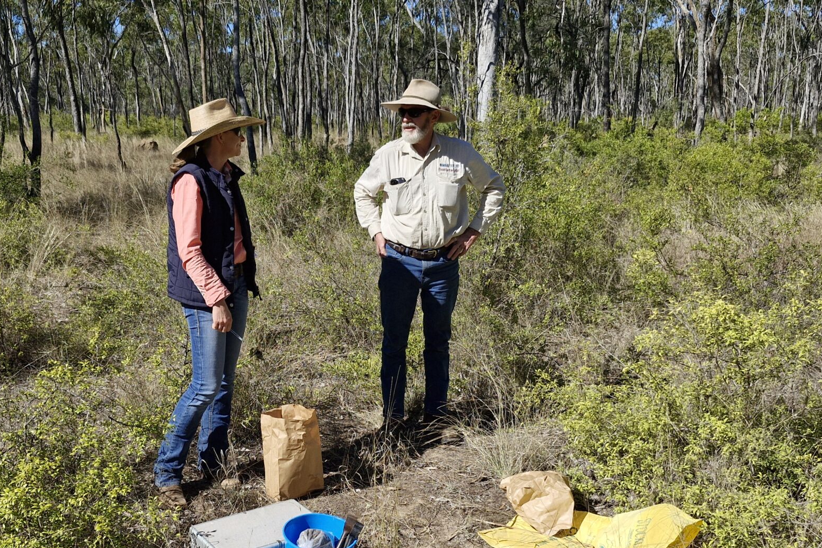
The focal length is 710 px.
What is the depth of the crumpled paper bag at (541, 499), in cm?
305.9
